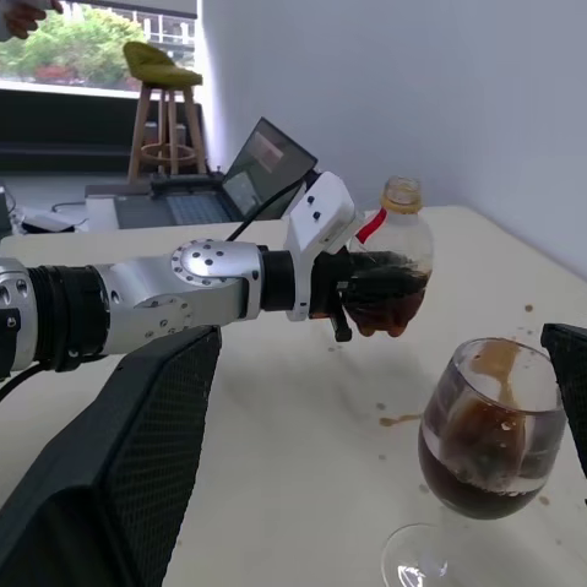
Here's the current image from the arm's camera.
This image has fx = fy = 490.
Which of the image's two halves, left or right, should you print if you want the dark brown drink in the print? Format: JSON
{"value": "right"}
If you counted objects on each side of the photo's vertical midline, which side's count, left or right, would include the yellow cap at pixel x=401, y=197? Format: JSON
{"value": "right"}
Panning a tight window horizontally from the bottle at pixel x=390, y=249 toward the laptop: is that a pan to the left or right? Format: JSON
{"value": "left"}
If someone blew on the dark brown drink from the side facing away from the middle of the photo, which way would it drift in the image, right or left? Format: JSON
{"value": "left"}
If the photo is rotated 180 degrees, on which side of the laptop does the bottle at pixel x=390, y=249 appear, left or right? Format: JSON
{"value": "left"}
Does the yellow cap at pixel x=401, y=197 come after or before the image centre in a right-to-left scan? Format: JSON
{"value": "before"}
